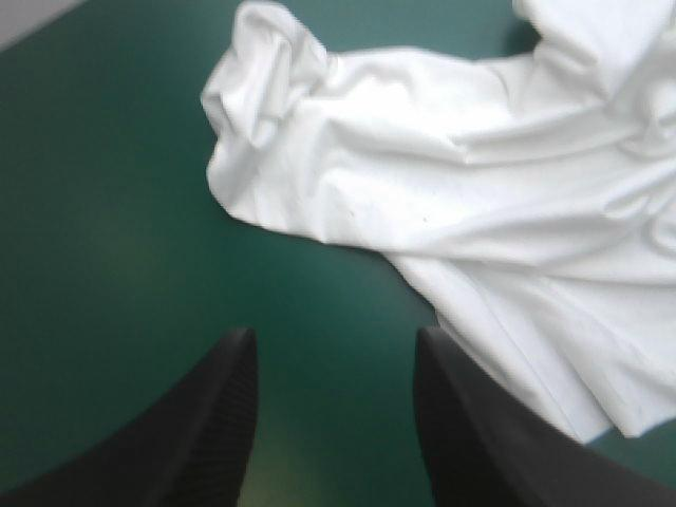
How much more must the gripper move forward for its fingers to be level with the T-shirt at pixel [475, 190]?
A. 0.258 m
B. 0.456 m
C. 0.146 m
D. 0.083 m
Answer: A. 0.258 m
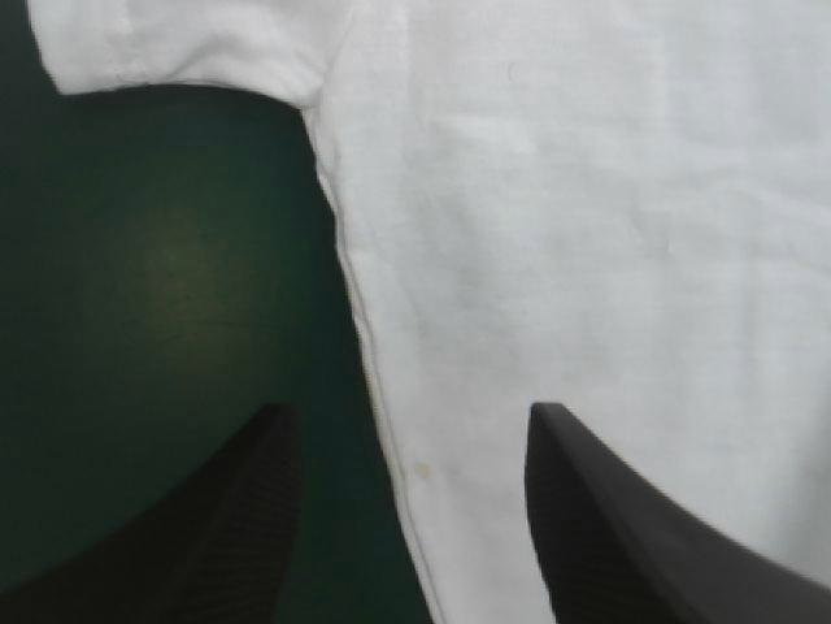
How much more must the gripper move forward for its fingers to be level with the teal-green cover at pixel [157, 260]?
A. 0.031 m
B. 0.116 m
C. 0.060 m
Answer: C. 0.060 m
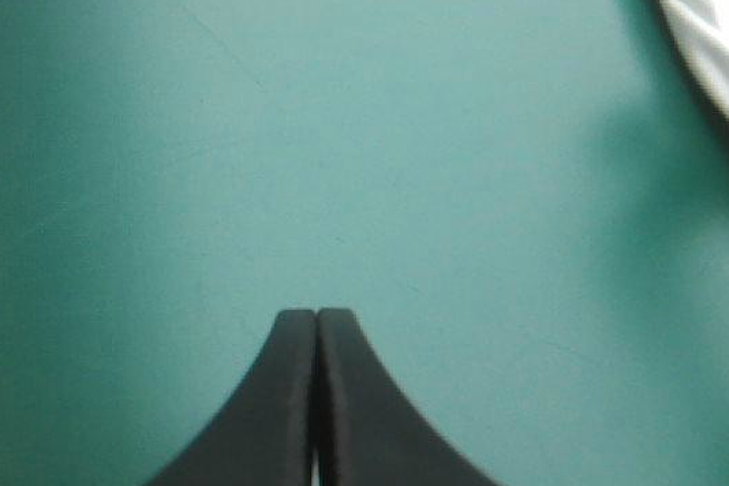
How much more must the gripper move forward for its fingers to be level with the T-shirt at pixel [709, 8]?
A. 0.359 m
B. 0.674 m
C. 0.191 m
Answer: A. 0.359 m
